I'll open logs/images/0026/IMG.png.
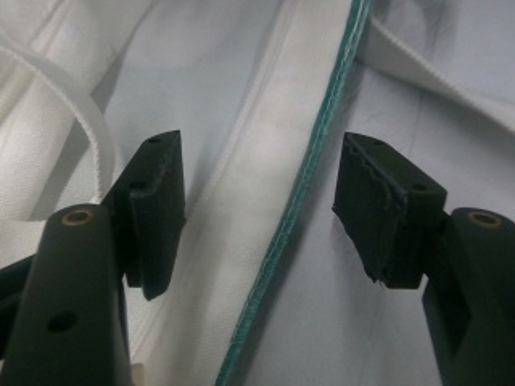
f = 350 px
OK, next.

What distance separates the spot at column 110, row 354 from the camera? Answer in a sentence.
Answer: Its depth is about 1.9 inches.
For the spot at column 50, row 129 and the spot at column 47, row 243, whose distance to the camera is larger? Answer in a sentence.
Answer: The spot at column 50, row 129, it's more distant.
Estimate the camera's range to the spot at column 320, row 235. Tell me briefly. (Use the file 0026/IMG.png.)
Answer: Around 4.6 inches.
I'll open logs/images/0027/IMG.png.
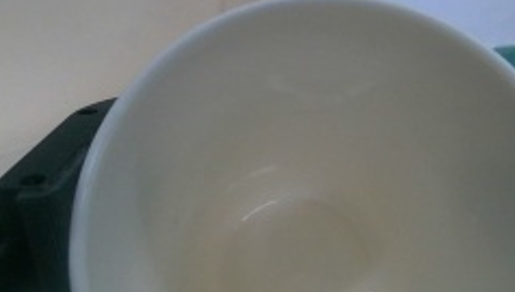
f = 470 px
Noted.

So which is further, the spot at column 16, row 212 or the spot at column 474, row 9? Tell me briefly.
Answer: the spot at column 474, row 9
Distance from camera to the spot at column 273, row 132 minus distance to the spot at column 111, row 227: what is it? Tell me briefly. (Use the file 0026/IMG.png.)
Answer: 1.6 inches behind.
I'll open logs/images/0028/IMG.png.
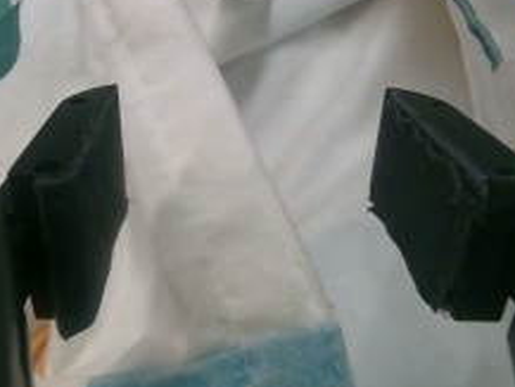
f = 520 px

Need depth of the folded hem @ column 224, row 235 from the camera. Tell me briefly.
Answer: 4.2 inches from the camera.
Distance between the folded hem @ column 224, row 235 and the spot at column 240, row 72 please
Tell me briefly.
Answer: approx 5.6 inches
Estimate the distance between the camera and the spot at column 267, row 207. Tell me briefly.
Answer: About 4.3 inches from the camera.
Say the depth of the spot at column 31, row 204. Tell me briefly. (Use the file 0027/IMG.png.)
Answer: 2.6 inches from the camera.
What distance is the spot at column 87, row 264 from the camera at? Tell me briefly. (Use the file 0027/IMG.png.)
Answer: Looks like 2.6 inches.
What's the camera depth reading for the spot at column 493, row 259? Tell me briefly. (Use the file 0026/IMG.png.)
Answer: Roughly 2.6 inches.
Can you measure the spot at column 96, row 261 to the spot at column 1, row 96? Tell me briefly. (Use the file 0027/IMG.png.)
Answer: ~9.9 inches
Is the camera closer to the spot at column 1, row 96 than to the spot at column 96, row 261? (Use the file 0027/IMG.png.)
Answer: no
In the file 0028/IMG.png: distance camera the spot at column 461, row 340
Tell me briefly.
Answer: Roughly 7.7 inches from the viewpoint.
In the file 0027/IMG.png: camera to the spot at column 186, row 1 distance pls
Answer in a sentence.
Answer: I'd say 11.8 inches.
